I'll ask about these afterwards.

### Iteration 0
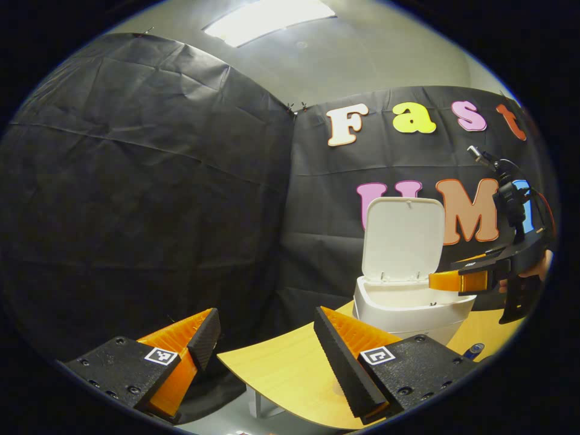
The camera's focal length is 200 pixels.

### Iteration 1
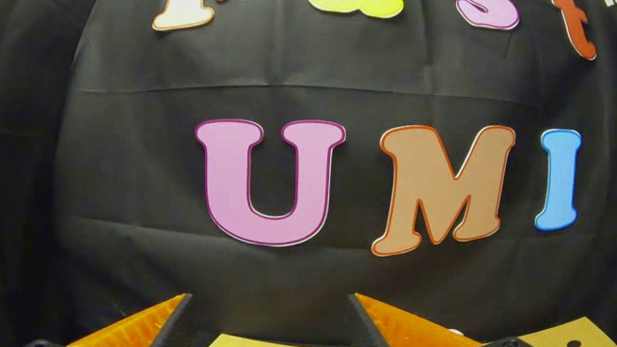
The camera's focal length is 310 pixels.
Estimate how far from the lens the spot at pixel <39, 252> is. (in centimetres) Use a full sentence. The spot at pixel <39, 252> appears at a camera distance of 48.7 cm.
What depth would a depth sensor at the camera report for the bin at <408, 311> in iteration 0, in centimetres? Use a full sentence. The bin at <408, 311> in iteration 0 has a depth from the camera of 21.1 cm.
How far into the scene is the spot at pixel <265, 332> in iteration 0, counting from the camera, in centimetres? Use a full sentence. The z-distance from the camera to the spot at pixel <265, 332> in iteration 0 is 100.1 cm.
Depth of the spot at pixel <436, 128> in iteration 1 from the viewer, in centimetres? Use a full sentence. The distance from the camera to the spot at pixel <436, 128> in iteration 1 is 56.2 cm.
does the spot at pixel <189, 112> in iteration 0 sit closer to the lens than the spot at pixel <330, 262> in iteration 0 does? yes
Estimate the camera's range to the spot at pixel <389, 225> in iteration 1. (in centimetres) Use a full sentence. The z-distance from the camera to the spot at pixel <389, 225> in iteration 1 is 57.4 cm.
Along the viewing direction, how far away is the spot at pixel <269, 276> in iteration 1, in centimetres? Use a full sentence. The depth of the spot at pixel <269, 276> in iteration 1 is 60.4 cm.
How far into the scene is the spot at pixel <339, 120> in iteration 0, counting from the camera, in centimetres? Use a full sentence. The camera depth at the spot at pixel <339, 120> in iteration 0 is 96.0 cm.
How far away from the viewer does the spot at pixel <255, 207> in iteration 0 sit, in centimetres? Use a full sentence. The image puts the spot at pixel <255, 207> in iteration 0 at a depth of 83.1 cm.
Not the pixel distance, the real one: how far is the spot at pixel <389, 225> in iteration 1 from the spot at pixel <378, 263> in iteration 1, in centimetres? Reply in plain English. Straight-line distance, the spot at pixel <389, 225> in iteration 1 to the spot at pixel <378, 263> in iteration 1: 10.2 cm.
